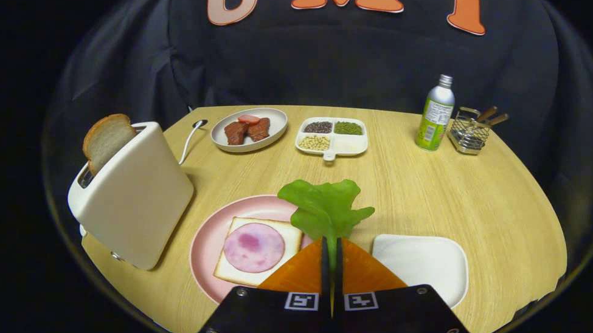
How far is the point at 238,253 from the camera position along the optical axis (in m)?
0.207

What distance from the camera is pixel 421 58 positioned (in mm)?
463

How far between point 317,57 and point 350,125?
0.335 meters

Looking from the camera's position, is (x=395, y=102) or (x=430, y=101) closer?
(x=430, y=101)

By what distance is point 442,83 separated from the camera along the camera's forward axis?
0.954ft

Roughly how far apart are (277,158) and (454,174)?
37.3 centimetres

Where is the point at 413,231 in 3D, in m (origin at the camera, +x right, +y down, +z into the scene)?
(0.162, 0.110, 0.236)

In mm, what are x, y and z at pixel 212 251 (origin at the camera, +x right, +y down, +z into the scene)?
(-118, 128, 228)

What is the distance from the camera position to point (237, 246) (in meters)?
0.215

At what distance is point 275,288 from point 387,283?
5.5cm

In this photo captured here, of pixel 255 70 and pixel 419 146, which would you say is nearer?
pixel 419 146

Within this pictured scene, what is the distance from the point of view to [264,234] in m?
0.231

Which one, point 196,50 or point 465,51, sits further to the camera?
point 196,50

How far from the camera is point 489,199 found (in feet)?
0.779

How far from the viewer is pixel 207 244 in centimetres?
23.1

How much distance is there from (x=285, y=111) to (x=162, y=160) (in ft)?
1.485

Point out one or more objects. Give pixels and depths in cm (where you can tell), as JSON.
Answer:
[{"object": "white toaster", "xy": [133, 200]}, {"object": "bread", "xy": [234, 274], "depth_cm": 18.8}, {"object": "white tray", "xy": [425, 264], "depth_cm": 18.3}, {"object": "green bottle", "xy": [436, 113], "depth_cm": 32.4}, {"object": "pink plate", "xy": [206, 236], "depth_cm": 23.7}, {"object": "wooden table", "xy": [455, 200], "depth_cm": 26.0}]

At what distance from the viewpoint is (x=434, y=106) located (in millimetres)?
320
